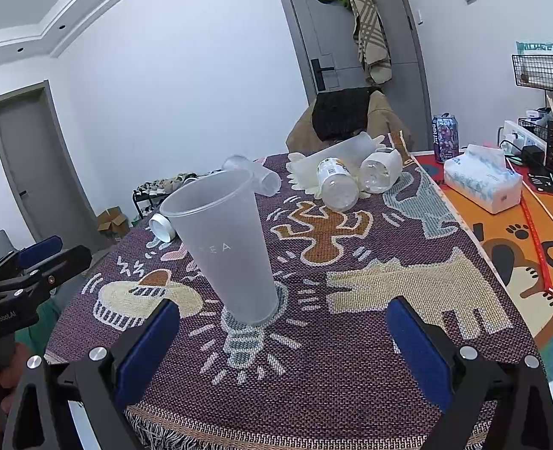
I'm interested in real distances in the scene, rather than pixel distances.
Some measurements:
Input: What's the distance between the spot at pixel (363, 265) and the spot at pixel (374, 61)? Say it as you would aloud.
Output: one hundred fifty-nine centimetres
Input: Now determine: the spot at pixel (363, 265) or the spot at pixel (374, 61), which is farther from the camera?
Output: the spot at pixel (374, 61)
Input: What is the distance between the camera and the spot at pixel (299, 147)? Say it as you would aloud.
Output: one hundred twenty centimetres
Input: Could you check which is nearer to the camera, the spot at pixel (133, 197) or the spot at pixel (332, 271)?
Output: the spot at pixel (332, 271)
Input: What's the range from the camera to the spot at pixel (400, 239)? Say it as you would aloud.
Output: thirty-three centimetres
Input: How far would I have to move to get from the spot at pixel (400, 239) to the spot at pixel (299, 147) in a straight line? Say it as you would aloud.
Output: ninety-six centimetres
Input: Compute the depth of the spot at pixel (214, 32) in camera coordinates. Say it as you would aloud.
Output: one hundred fifty-one centimetres
